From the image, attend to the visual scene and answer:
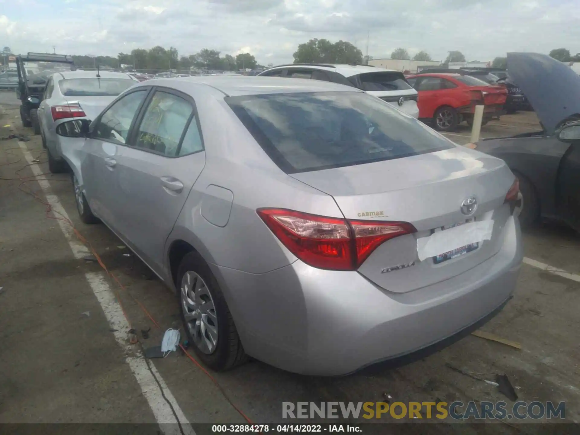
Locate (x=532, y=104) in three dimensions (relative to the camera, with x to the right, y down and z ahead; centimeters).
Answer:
(227, -107, 440)

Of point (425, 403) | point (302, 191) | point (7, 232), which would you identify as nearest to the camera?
point (302, 191)

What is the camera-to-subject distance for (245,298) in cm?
228

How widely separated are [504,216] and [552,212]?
2.44 m

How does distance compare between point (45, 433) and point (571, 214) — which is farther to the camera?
point (571, 214)

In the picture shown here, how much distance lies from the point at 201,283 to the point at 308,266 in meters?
0.90

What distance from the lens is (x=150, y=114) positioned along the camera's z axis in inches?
135

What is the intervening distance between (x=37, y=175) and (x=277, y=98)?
6598mm

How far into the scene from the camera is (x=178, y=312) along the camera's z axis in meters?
3.48

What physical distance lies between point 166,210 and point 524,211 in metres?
3.73

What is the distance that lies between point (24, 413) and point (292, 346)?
1561 millimetres

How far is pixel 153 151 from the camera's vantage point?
3.21 meters

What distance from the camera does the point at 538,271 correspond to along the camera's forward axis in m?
4.20

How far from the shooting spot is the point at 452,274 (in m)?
2.31

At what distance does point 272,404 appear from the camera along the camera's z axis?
2582 millimetres

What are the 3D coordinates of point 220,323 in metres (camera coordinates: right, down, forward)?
(-0.37, 0.57, 2.52)

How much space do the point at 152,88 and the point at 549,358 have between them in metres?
3.31

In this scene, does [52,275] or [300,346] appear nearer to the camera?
[300,346]

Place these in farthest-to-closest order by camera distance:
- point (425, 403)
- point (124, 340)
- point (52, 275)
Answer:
point (52, 275)
point (124, 340)
point (425, 403)

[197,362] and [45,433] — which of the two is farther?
[197,362]

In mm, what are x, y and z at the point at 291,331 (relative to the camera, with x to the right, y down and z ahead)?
(8, 519, 2125)

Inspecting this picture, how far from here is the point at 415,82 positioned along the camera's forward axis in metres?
14.0

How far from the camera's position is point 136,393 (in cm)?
268
